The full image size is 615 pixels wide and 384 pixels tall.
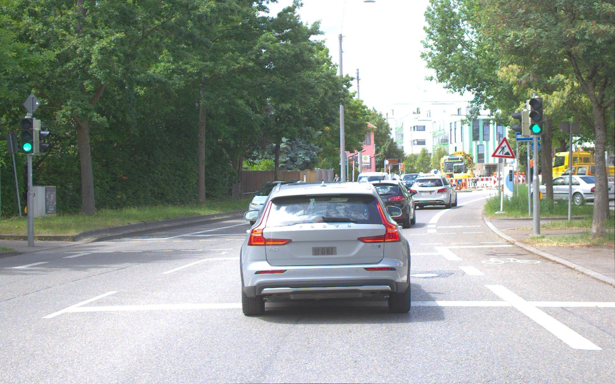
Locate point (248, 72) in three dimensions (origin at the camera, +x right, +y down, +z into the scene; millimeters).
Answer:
(-2475, -4972, 47319)

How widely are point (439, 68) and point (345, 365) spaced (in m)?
32.3

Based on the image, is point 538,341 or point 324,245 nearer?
point 538,341

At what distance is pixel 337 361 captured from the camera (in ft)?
29.9

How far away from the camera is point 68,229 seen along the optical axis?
1200 inches

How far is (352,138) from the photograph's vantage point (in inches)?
3012

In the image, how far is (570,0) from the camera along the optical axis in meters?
20.8

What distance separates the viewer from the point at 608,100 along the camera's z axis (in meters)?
23.0

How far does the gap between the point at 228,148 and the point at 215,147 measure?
383cm

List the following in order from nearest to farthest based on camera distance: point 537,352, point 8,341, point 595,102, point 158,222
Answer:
1. point 537,352
2. point 8,341
3. point 595,102
4. point 158,222

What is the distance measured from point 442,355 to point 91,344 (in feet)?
11.1

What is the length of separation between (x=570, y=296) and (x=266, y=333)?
15.8 ft

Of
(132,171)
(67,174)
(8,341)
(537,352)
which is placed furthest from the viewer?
(132,171)

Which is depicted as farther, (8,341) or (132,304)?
(132,304)

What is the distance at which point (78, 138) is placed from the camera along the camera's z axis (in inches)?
1764

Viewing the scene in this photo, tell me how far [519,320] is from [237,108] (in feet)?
125

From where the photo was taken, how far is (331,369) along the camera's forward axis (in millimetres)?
8762

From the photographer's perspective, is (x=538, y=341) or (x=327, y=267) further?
(x=327, y=267)

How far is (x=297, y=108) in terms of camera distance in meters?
55.7

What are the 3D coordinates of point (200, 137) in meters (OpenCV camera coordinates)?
(-5.05, -2.40, 52.73)

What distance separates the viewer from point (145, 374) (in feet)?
28.4

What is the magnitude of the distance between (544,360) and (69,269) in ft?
42.8

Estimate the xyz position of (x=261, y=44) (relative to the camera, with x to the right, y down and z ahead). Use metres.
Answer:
(-1.82, -5.90, 45.42)
